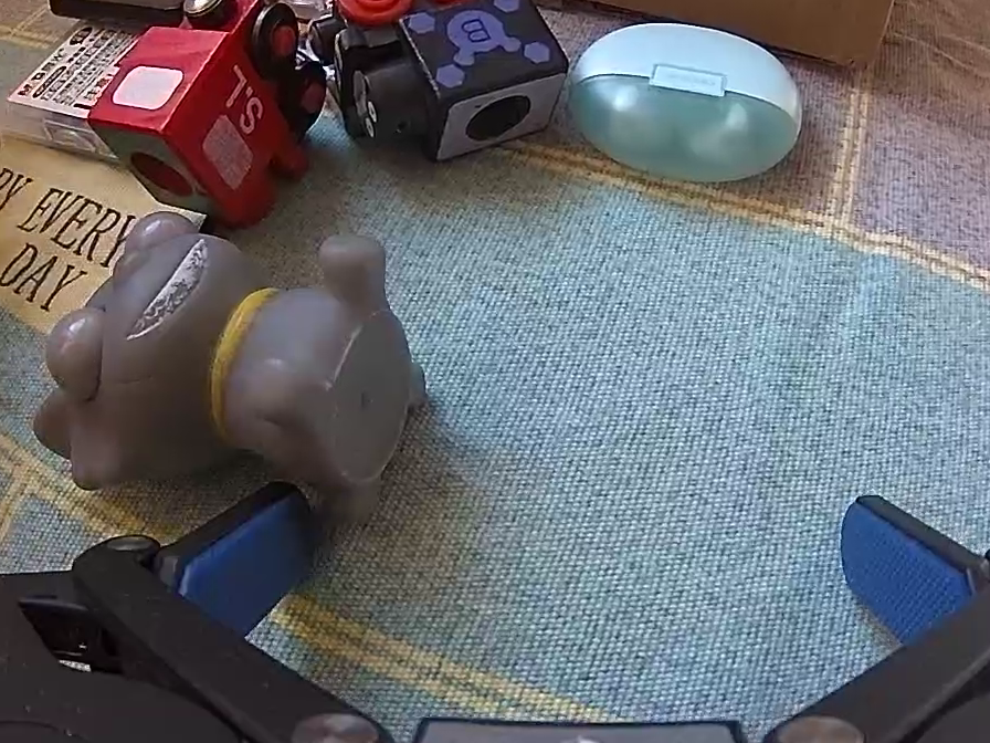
- Scanning the picture right to left like Arabic text, which would you reach first, the grey toy animal or the dark cube toy?
A: the grey toy animal B: the dark cube toy
- B
- If the arm slides the dark cube toy to the right in the image, does that move it away from or toward the grey toy animal?
A: toward B: away from
- B
- Which side should I shove the mint earbud case at (684,101) from, left or right, so it slides out of the frame across the closer side edge?
A: right B: left
- B
- If the camera pans steadily, which direction, left or right, keeps the mint earbud case at (684,101) in view the longest?
A: right B: left
- A
